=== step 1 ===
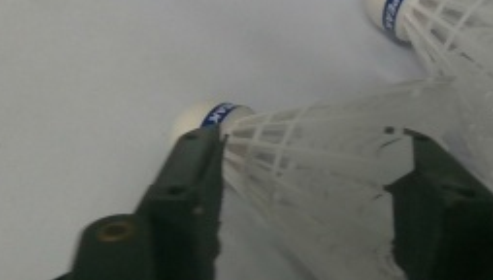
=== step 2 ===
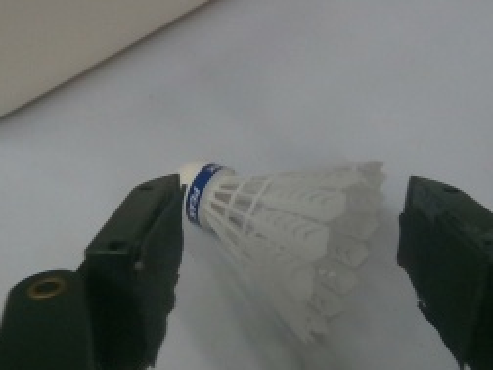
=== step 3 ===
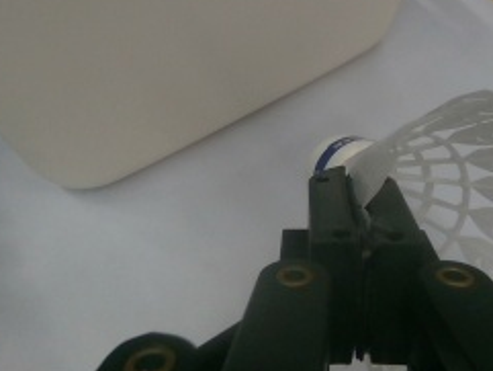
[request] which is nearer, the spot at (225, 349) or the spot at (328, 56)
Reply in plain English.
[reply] The spot at (225, 349) is closer to the camera.
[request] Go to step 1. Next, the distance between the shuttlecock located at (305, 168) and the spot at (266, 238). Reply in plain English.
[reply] roughly 5.4 centimeters
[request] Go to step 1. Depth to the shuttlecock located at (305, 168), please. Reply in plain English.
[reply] Depth: 8.9 centimeters.
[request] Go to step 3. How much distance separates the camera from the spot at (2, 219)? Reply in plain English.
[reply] The spot at (2, 219) sits about 24.6 centimeters away.
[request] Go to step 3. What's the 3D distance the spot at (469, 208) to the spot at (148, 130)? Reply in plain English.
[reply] About 15.1 centimeters.
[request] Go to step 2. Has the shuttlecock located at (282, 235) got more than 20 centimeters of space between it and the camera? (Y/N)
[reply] N
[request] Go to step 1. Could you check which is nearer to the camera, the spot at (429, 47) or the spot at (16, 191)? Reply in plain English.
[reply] The spot at (429, 47), it seems.
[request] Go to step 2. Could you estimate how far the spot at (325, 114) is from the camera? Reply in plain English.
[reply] 20.6 centimeters from the camera.
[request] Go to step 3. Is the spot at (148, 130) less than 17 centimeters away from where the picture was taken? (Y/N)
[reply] N
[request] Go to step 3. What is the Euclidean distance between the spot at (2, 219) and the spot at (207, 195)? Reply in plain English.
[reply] About 10.4 centimeters apart.
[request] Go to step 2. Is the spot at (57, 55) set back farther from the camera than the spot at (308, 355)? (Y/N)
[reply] Y
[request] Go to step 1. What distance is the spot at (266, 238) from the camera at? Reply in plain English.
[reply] Approximately 13.6 centimeters.
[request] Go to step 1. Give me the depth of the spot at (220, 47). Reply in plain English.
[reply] 16.4 centimeters or so.
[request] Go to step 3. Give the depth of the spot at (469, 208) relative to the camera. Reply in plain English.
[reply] Looks like 14.2 centimeters.
